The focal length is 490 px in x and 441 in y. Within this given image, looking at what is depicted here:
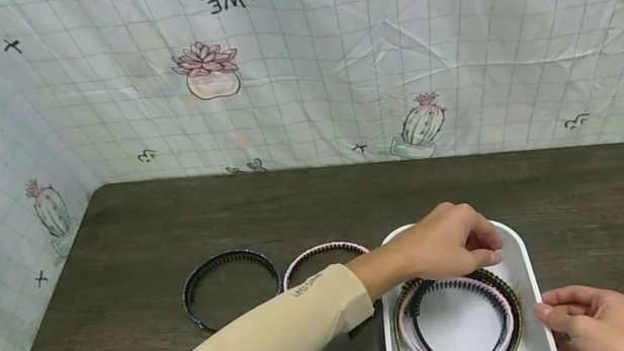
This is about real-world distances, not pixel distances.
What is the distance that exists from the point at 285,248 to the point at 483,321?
0.270 meters

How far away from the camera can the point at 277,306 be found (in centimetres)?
39.0

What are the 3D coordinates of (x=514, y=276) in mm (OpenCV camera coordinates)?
(234, 129, 535)

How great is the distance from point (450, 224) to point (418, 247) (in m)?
0.045

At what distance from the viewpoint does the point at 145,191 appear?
77.8 centimetres

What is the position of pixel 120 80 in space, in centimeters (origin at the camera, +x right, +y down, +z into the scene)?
(-23.6, -12.7, 64.8)

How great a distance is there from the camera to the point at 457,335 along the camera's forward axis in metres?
0.533

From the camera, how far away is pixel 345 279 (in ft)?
1.350

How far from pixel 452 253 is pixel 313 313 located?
148mm

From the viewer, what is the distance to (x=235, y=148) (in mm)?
737

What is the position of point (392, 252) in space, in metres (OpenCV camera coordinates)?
(0.074, 0.078, 0.440)

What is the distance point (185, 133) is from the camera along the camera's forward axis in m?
0.715

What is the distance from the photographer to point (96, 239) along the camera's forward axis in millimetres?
720

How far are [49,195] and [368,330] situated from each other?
18.39 inches

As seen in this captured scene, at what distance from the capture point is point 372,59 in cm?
60.3

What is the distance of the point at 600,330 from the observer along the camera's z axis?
0.392 meters
